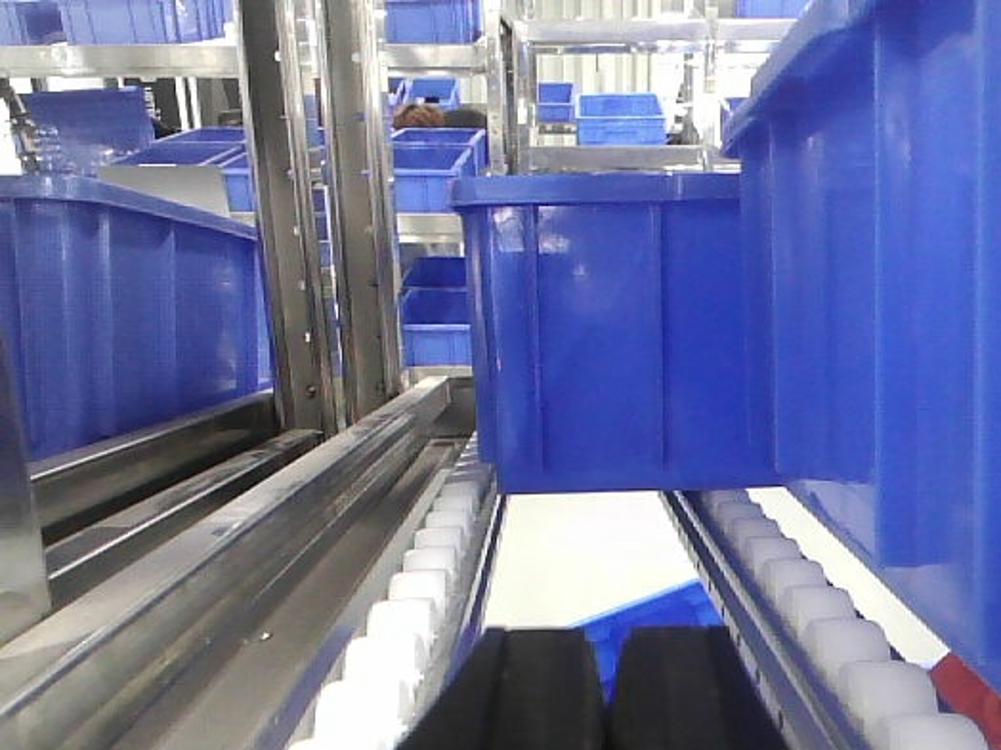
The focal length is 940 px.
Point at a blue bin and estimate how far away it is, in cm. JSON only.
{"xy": [617, 382], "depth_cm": 54.7}
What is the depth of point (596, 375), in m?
0.546
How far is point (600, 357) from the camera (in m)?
0.543
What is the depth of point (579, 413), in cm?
55.2
